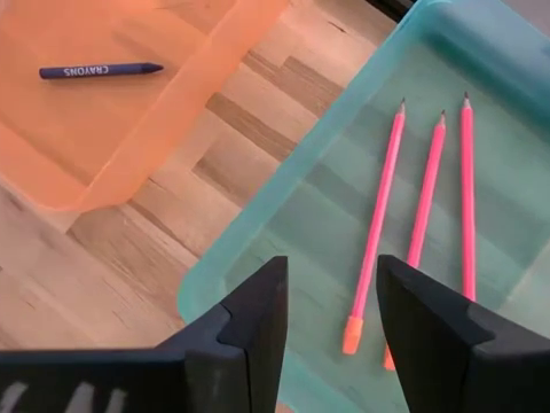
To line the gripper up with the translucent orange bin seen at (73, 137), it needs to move 0.179 m to the left.
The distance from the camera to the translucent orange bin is 0.271 m.
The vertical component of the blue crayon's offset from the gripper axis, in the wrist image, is 0.055 m up.
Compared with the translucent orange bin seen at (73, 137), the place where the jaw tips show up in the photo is lower.
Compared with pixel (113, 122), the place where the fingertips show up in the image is lower.
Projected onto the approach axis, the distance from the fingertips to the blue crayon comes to 0.193 m.
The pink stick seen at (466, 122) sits 0.213 m from the gripper's fingertips.
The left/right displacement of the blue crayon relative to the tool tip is 0.145 m to the left.
